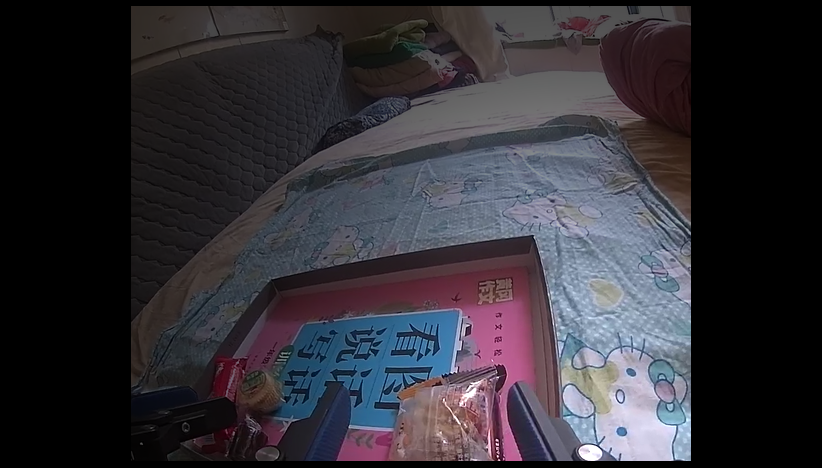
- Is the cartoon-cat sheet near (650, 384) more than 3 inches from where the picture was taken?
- Yes.
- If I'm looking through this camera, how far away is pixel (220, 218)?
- 31.6 inches.
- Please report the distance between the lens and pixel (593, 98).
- 32.2 inches.
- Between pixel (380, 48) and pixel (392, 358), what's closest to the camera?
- Pixel (392, 358).
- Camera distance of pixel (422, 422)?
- 5.2 inches.
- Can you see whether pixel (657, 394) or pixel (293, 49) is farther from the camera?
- Pixel (293, 49).
